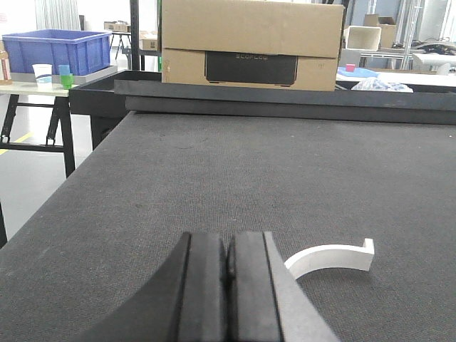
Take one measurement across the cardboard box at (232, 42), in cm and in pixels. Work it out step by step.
Actual size ≈ 45.0 cm
Opposite edges: (162, 39), (338, 48)
Size in the image = √((338 - 162)² + (48 - 39)²) = 176 px
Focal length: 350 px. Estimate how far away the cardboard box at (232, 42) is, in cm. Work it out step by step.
Depth = focal length · actual size / size in the image = 350 · 45.0 / 176 = 89.5 cm
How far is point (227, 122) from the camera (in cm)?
86.1
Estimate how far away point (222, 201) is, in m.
0.480
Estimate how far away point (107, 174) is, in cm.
55.4
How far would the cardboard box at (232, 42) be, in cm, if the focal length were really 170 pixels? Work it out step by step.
Depth = focal length · actual size / size in the image = 170 · 45.0 / 176 = 43.5 cm
